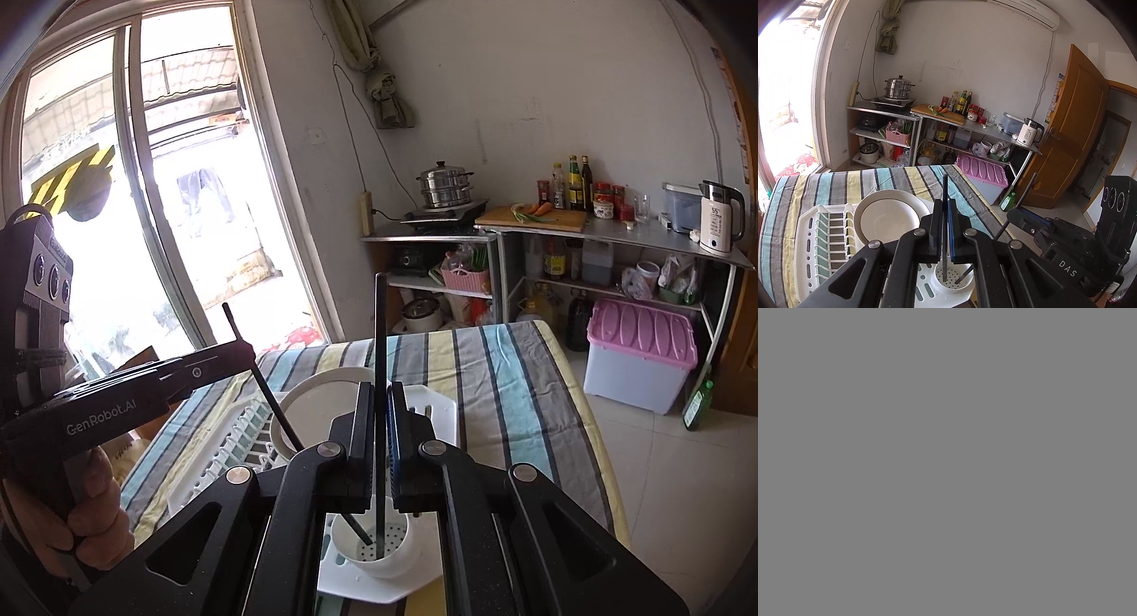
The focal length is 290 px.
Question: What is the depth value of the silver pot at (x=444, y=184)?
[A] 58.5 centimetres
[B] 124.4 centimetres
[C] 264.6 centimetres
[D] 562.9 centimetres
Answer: [B] 124.4 centimetres

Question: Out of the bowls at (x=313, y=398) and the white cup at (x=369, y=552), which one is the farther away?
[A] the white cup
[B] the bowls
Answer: [B] the bowls

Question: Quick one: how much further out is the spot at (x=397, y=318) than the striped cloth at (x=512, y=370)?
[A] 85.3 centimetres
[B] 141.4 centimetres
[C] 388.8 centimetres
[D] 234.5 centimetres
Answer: [B] 141.4 centimetres

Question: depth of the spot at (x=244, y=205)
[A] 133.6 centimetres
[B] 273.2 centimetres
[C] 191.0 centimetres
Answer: [B] 273.2 centimetres

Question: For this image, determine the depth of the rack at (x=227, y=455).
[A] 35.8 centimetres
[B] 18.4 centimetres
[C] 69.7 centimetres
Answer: [A] 35.8 centimetres

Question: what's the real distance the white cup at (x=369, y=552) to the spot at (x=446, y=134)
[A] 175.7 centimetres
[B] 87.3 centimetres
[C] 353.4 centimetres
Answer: [A] 175.7 centimetres

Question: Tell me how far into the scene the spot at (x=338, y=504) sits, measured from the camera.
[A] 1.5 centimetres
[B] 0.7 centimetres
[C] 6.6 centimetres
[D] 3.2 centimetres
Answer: [C] 6.6 centimetres

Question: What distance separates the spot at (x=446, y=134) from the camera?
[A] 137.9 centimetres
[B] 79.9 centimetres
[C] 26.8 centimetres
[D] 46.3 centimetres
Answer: [A] 137.9 centimetres

